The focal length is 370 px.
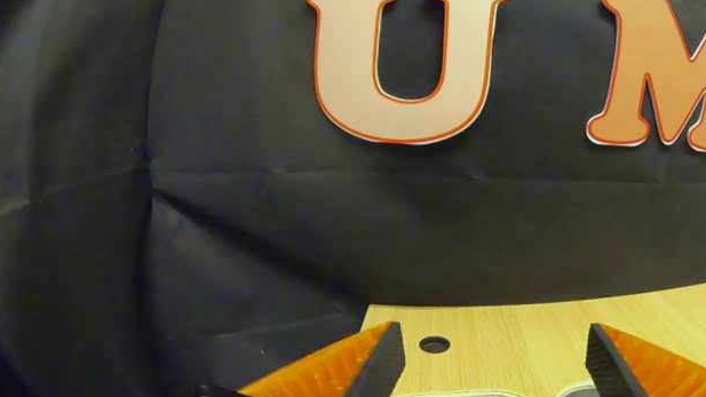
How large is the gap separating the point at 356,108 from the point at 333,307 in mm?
500

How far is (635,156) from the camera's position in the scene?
509 millimetres

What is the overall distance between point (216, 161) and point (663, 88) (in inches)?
33.92

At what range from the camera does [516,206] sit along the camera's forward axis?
0.608 meters

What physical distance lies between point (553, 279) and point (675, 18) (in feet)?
2.135

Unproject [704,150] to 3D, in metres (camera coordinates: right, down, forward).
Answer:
(0.663, -0.105, 0.457)

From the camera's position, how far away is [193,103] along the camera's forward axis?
0.677m

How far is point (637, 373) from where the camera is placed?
83 mm

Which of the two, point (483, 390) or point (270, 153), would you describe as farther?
point (270, 153)

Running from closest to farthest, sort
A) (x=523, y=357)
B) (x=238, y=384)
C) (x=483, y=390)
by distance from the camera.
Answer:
(x=483, y=390) < (x=523, y=357) < (x=238, y=384)

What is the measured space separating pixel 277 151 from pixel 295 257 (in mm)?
249

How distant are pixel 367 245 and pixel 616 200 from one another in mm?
495

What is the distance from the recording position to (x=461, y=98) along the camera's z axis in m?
0.559

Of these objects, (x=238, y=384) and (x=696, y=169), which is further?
(x=238, y=384)

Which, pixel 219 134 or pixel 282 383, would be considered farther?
pixel 219 134

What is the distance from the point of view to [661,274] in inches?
23.17

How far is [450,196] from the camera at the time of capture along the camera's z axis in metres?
0.637

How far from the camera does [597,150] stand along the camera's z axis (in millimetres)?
527

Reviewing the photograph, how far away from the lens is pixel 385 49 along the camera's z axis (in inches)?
22.22

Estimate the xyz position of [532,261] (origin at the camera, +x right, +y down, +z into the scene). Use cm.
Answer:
(34.5, 14.7, 64.8)

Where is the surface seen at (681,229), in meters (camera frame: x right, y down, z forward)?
(0.670, 0.088, 0.534)

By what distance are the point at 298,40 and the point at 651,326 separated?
0.950 meters

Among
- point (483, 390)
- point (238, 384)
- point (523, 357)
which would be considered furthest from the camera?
point (238, 384)
